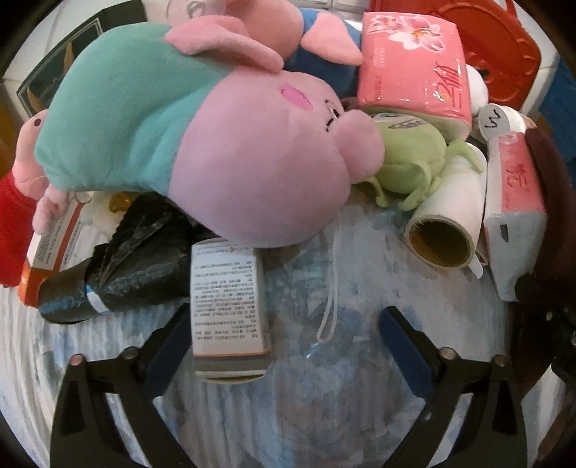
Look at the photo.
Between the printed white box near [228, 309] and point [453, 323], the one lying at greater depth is point [453, 323].
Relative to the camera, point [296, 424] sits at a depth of 10 centimetres.
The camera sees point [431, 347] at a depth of 7 centimetres.
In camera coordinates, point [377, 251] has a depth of 14 centimetres.
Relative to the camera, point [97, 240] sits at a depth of 14 centimetres.
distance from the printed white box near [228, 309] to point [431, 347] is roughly 9 centimetres
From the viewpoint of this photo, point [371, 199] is 15 centimetres away.
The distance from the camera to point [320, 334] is 12 centimetres.
